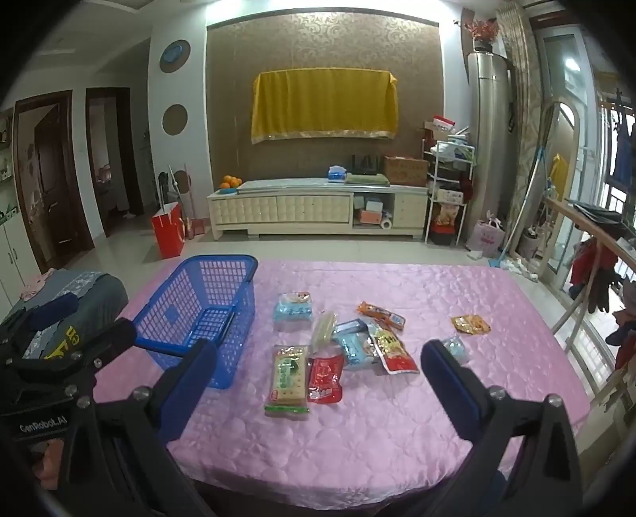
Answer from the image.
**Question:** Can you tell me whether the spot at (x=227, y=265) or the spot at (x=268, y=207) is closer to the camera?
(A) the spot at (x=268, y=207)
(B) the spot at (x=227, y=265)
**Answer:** (B)

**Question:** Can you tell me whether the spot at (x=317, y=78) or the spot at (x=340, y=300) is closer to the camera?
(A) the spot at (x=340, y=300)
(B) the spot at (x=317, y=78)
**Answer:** (A)

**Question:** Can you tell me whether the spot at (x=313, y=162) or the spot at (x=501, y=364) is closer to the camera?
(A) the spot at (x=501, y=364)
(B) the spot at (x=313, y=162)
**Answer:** (A)

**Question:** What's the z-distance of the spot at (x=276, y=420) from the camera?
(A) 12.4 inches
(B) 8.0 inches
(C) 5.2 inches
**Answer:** (A)

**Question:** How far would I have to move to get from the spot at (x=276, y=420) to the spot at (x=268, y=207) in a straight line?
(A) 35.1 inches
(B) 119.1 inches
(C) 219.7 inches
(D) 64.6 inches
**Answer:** (D)

